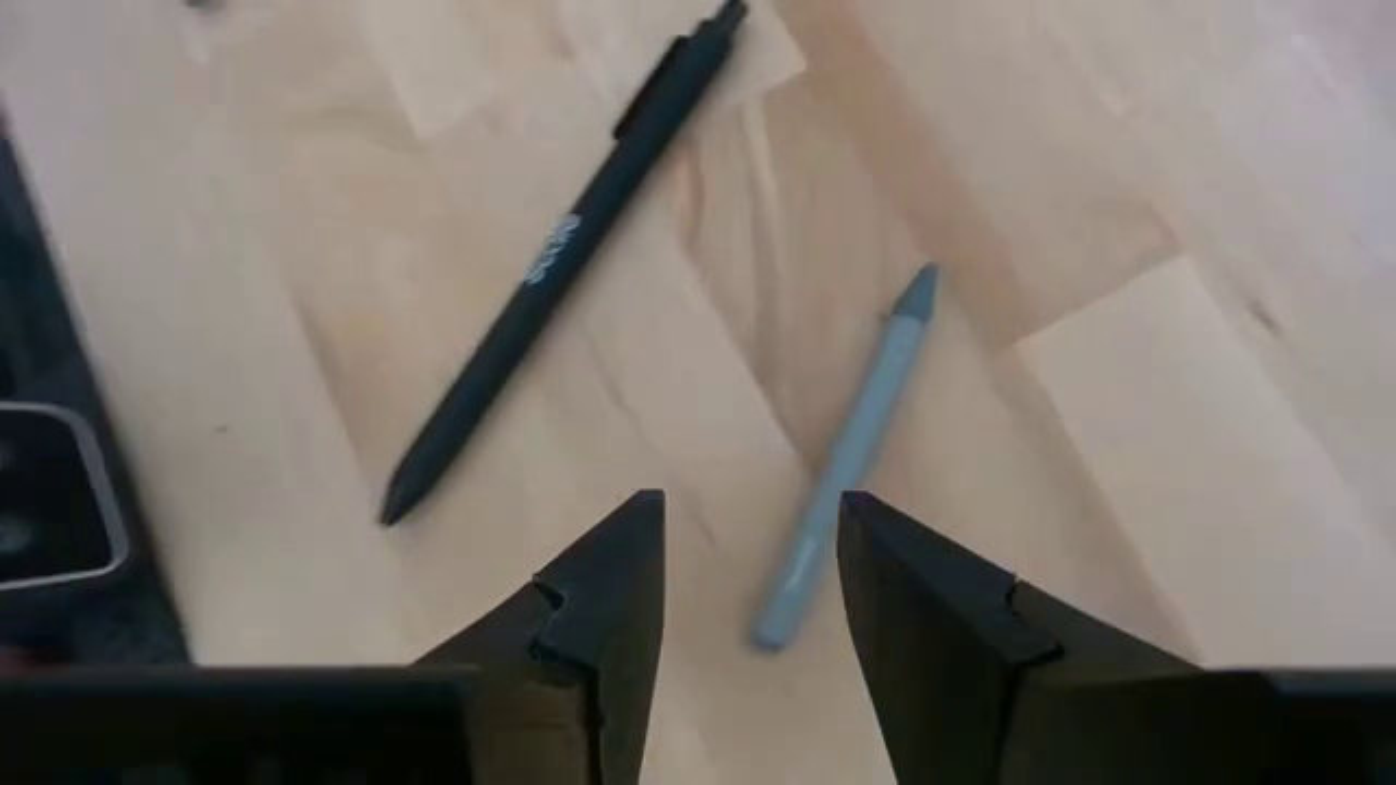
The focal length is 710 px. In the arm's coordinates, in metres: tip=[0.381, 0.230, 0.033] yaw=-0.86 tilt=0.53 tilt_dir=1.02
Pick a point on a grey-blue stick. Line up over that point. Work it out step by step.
Grey-blue stick: at (849, 461)
Spot straight below the gripper: (781, 513)
Offset right in the image ≈ 0.014 m
Offset up in the image ≈ 0.010 m
Image right, in the arm's axes = (cos(yaw), sin(yaw)) = (cos(-0.86), sin(-0.86)) = (0.652, -0.758)
Image up, in the arm's axes = (-sin(yaw), cos(yaw)) = (0.758, 0.652)
Move = offset right × image right + offset up × image up = 0.014 × (0.652, -0.758) + 0.010 × (0.758, 0.652) = (0.017, -0.004) m
Goal = tip + move = (0.381, 0.230) + (0.017, -0.004) = (0.398, 0.226) m
Distance to move = √(0.017² + (-0.004)²) = 0.017 m
Lined up already (within 0.02 m)? 0.017 < 0.02, so yes
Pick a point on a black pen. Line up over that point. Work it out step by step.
Black pen: at (557, 262)
Spot straight below the gripper: (781, 513)
Offset right in the image ≈ -0.050 m
Offset up in the image ≈ 0.056 m
Image right, in the arm's axes = (cos(yaw), sin(yaw)) = (cos(-0.86), sin(-0.86)) = (0.652, -0.758)
Image up, in the arm's axes = (-sin(yaw), cos(yaw)) = (0.758, 0.652)
Move = offset right × image right + offset up × image up = -0.050 × (0.652, -0.758) + 0.056 × (0.758, 0.652) = (0.010, 0.074) m
Goal = tip + move = (0.381, 0.230) + (0.010, 0.074) = (0.391, 0.304) m
Distance to move = √(0.010² + 0.074²) = 0.075 m
Lined up already (within 0.02 m)? 0.075 ≥ 0.02, so no
